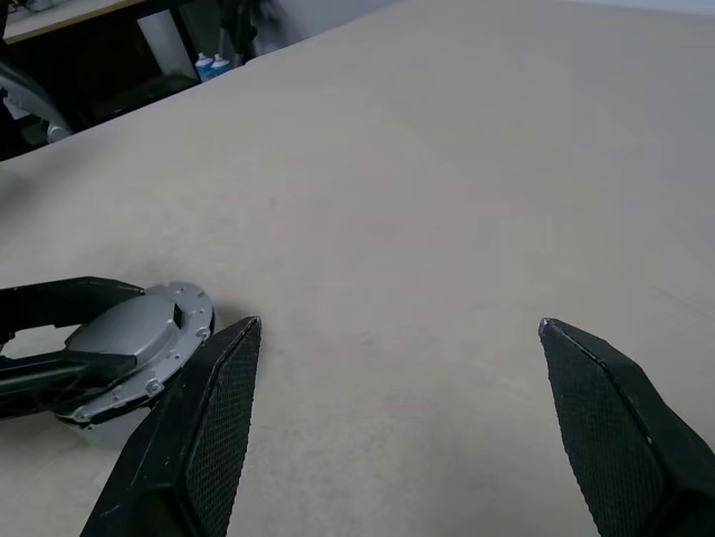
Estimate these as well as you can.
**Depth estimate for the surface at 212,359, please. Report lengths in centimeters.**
The distance between the camera and the surface at 212,359 comes out to 8.1 cm.

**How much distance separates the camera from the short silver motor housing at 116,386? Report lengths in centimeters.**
The distance between the camera and the short silver motor housing at 116,386 comes out to 19.4 cm.

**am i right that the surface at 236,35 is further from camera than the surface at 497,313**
yes

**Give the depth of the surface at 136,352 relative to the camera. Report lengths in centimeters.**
The distance from the camera to the surface at 136,352 is 20.1 cm.

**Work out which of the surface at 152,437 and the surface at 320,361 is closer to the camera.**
From the camera's viewpoint, the closer of the surface at 152,437 and the surface at 320,361 is the surface at 152,437.

